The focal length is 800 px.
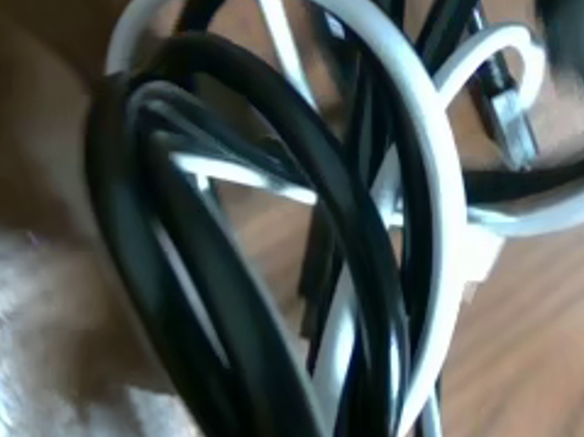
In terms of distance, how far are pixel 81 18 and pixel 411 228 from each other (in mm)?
59

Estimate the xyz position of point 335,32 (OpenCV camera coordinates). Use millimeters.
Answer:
(8, -34, 144)

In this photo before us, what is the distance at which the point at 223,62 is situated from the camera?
9.7 centimetres

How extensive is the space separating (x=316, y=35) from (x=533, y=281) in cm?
10.5

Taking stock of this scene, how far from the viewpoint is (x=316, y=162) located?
0.090 metres

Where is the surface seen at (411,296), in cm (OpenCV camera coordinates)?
(1.5, 0.9, 9.6)

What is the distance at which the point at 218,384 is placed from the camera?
3.07 inches

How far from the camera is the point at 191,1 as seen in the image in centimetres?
11.3

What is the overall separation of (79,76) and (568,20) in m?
0.070

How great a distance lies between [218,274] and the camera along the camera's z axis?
0.258ft

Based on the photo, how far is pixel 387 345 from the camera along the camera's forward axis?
88 mm

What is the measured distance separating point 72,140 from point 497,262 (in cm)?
11.7

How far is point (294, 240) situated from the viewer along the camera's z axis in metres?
0.154

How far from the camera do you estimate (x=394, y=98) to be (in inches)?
3.64

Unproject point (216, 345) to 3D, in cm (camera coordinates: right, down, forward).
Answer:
(-0.7, 1.3, 7.9)

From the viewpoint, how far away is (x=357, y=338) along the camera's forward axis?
0.092m

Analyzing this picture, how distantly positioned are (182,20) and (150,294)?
2.09 inches
